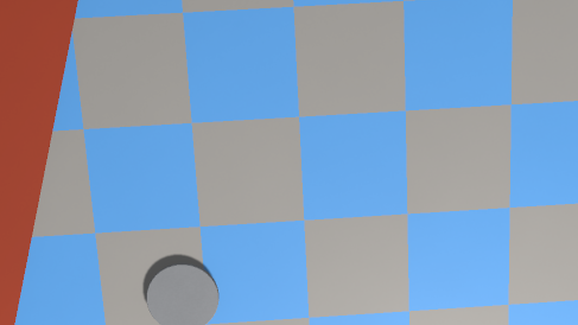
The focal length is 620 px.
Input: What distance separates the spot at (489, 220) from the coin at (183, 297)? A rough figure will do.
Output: 0.11m
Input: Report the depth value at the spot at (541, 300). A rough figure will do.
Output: Estimated at 0.22m.
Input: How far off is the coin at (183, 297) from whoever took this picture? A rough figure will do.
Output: 0.21m from the camera.
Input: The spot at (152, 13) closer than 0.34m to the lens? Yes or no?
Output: Yes.
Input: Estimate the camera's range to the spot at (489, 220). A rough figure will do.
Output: Close to 0.21m.
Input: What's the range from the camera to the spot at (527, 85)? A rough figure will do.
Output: The camera is 0.20m from the spot at (527, 85).
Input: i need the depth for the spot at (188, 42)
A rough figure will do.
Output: It's 0.20m away.
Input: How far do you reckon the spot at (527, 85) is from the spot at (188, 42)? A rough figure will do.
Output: Estimated: 0.11m.
